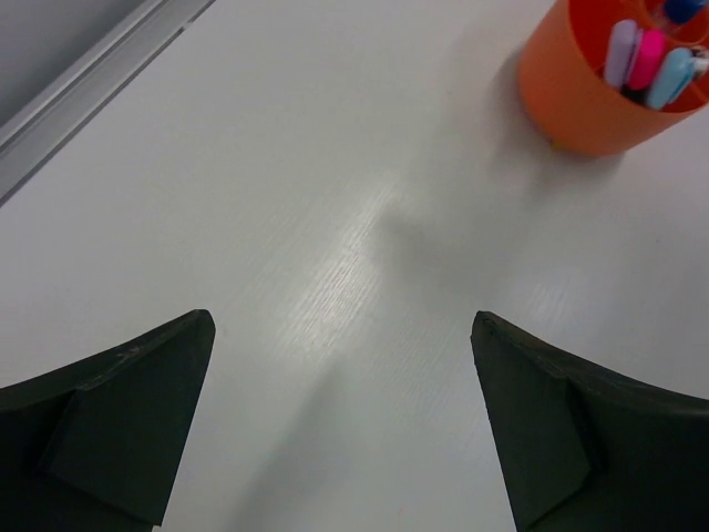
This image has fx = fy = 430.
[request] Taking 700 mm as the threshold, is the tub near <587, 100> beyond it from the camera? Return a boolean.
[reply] false
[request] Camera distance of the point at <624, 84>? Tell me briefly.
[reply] Approximately 326 mm.
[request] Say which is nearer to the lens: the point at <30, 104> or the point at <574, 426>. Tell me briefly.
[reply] The point at <574, 426> is closest.
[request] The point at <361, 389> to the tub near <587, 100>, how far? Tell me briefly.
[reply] It's about 288 mm.
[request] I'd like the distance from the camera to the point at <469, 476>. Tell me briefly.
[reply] 332 mm, roughly.
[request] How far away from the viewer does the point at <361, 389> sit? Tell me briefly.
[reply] Depth: 329 mm.
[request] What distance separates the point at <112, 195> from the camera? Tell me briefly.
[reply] The depth is 320 mm.
